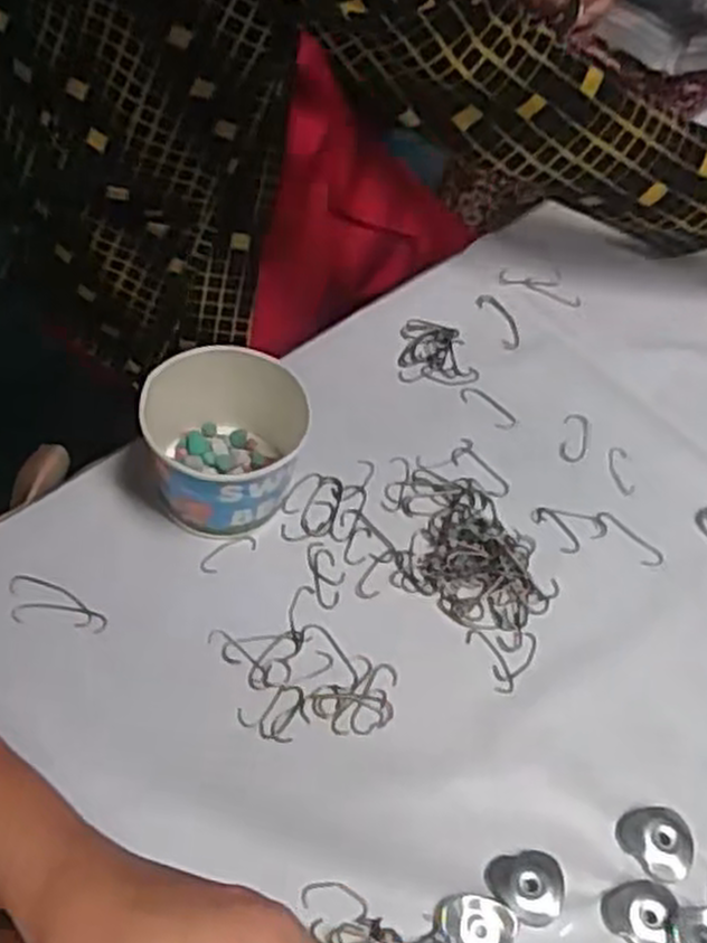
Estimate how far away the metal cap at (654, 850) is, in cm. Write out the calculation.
Edge pixels: (617, 842), (694, 842)
Physical size ≈ 3.9 cm
Size in pixels = 694 - 617 = 77 px
Focal length ≈ 900 px
Depth = focal length * physical size / size in pixels = 900 * 3.9 / 77 = 45.6 cm
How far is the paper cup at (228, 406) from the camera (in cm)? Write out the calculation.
Edge pixels: (223, 346), (223, 535)
Physical size ≈ 11.2 cm
Size in pixels = 535 - 346 = 189 px
Depth = focal length * physical size / size in pixels = 900 * 11.2 / 189 = 53.3 cm
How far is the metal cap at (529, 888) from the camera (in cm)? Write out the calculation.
Edge pixels: (484, 881), (564, 881)
Physical size ≈ 4.0 cm
Size in pixels = 564 - 484 = 80 px
Depth = focal length * physical size / size in pixels = 900 * 4.0 / 80 = 45.0 cm
